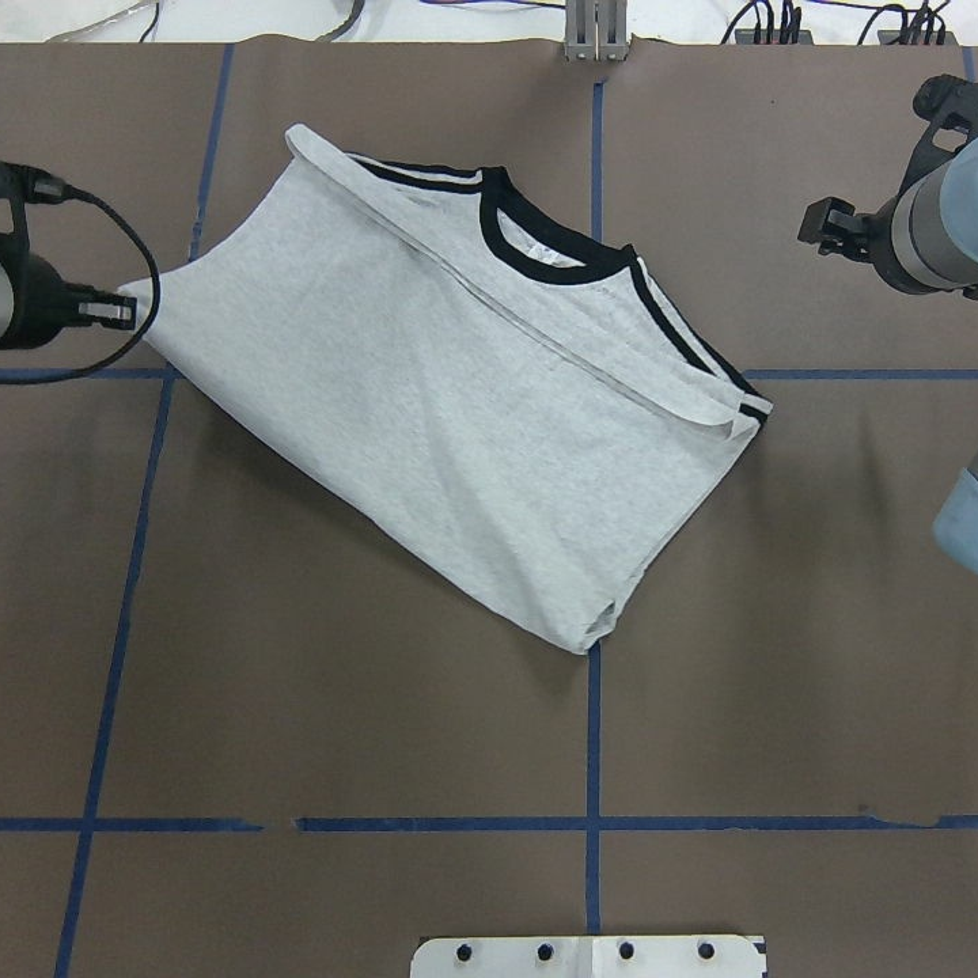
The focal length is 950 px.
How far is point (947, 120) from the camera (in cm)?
62.1
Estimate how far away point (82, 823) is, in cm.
75.2
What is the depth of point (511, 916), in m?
0.733
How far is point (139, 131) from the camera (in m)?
0.989
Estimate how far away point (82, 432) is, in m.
0.869
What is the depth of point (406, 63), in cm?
102.7
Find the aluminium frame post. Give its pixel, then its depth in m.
(595, 30), 0.991 m
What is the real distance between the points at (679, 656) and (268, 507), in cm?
39.0
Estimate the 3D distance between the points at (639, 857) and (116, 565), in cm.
51.0
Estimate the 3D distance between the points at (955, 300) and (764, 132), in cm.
26.8
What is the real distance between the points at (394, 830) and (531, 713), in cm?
14.0
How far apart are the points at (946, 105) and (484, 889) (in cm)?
65.6
